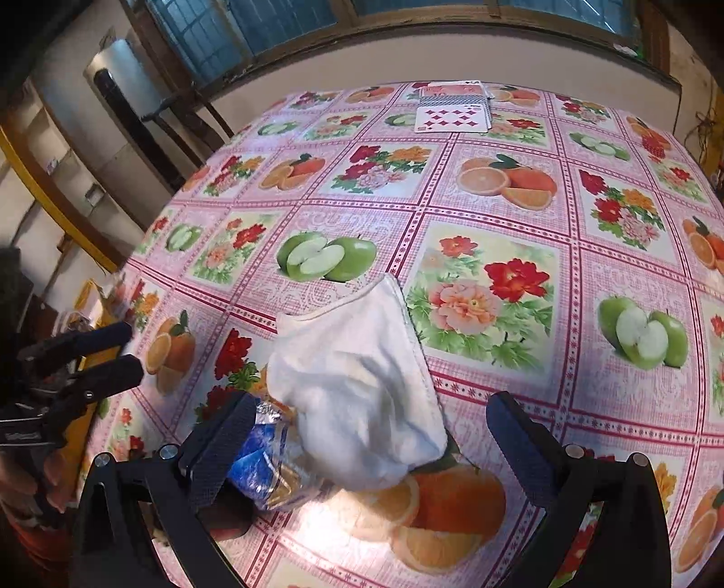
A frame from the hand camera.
| excess range of point (242, 106) relative to point (196, 362) | 991 mm |
| point (541, 444) camera range | 67 mm |
| point (154, 322) distance to camera | 246 mm |
| distance from point (400, 523) to point (354, 108) | 512 mm |
